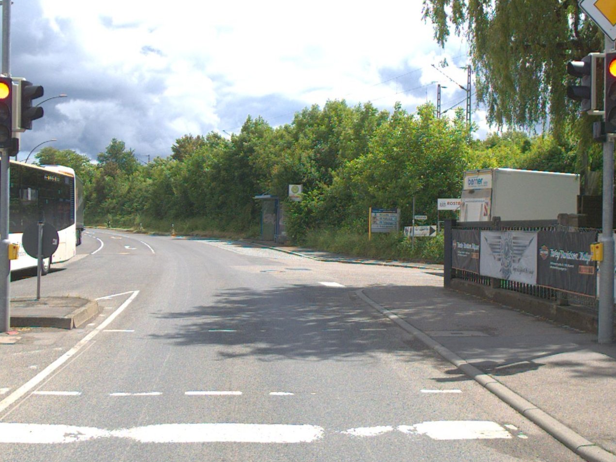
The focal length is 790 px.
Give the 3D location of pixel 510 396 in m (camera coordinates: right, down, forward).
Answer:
(1.73, 1.35, 6.78)

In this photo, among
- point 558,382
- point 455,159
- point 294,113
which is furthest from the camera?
point 294,113

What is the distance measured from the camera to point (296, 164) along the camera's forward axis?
46.0 meters

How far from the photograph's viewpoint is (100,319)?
38.6 ft

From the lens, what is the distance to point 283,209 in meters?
45.9

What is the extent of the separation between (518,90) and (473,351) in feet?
30.3

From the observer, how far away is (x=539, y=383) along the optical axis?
7.18 metres

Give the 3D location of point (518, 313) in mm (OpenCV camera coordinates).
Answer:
(3207, 1206, 12113)

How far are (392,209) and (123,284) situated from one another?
19.8 meters

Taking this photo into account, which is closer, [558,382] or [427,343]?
[558,382]

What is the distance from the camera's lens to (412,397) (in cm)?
683

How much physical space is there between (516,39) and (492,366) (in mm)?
11311

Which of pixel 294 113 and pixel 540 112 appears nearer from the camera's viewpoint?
pixel 540 112

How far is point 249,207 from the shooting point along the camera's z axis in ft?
200

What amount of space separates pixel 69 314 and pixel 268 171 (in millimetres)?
44780

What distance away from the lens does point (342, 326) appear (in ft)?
36.7

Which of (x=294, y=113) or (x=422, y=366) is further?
(x=294, y=113)

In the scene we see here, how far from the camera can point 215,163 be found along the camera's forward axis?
63104mm

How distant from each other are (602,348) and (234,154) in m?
54.3

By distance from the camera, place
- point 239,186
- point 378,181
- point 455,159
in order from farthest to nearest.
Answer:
point 239,186 > point 378,181 > point 455,159

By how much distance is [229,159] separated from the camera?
62.6 m

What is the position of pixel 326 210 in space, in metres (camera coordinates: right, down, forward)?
(1.01, -1.11, 43.59)

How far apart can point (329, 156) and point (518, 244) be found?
34375mm
